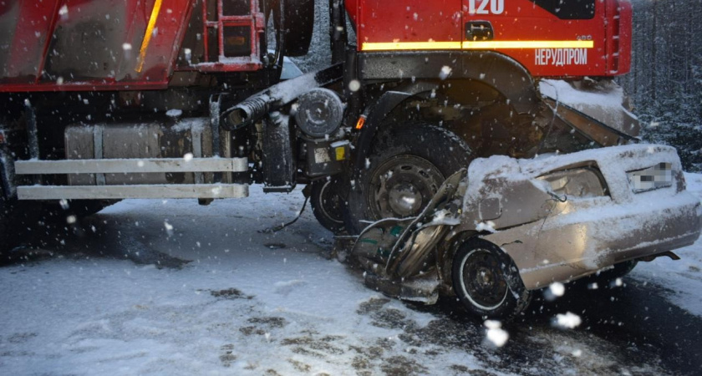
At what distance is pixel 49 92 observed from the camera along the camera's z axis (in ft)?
18.6

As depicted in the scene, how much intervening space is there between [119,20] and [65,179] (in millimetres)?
1661

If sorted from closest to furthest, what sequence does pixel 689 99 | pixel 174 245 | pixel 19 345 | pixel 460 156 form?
pixel 19 345
pixel 460 156
pixel 174 245
pixel 689 99

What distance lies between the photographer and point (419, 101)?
5.36 m

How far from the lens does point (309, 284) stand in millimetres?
4738

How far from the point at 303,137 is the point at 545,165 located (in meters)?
2.23

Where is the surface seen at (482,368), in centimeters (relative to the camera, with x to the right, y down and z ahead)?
(72, 99, 318)

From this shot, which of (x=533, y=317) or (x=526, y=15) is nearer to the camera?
(x=533, y=317)

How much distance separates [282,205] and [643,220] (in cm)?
539

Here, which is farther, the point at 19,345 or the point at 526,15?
the point at 526,15

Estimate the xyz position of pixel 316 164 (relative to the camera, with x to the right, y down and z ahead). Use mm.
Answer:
(-314, -215, 5273)

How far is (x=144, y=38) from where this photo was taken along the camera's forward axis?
5270 mm

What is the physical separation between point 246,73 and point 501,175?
288cm

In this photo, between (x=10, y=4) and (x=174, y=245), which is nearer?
(x=10, y=4)

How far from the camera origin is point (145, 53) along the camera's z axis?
17.4 ft

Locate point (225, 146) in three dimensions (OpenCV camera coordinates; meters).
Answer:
(-1.16, -0.38, 5.36)

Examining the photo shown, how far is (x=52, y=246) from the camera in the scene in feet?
20.1

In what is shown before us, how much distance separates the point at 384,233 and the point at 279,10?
2.55m

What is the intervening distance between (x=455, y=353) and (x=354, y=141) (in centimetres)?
242

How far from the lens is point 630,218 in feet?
11.8

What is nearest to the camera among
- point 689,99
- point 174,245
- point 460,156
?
point 460,156

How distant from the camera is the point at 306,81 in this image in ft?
18.0

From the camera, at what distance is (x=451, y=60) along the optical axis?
16.5 feet
